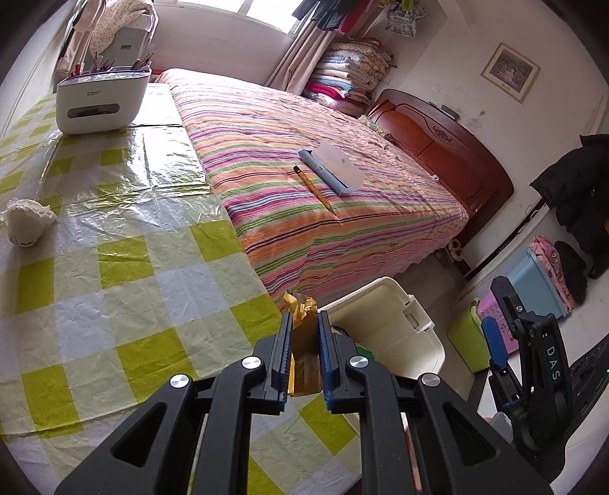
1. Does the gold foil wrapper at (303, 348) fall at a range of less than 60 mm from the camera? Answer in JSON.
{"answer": false}
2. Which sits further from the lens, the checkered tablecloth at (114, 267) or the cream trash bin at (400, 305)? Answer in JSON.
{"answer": "cream trash bin"}
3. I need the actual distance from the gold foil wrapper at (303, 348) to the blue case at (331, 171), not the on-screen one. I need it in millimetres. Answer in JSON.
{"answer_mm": 457}
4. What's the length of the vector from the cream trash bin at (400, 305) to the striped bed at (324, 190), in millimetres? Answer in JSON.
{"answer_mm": 256}
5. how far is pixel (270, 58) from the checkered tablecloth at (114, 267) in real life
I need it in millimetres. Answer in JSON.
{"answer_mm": 2916}
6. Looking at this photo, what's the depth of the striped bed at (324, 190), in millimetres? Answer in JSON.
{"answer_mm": 445}
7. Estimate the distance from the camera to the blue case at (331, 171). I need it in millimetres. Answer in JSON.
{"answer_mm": 491}
